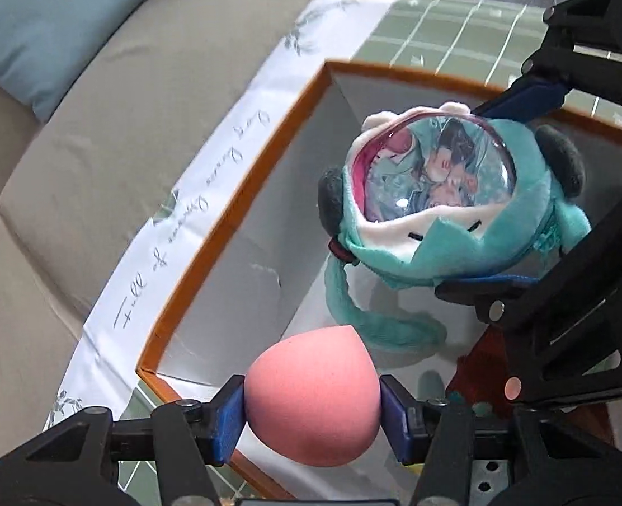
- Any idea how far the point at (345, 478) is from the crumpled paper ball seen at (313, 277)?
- The camera can't see the crumpled paper ball from here.
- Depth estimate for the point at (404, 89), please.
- 21.6 centimeters or so.
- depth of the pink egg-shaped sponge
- Maybe 11.6 centimeters.
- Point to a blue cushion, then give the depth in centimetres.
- (47, 30), 64.6 centimeters
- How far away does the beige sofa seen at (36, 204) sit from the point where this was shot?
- I'd say 57.2 centimeters.
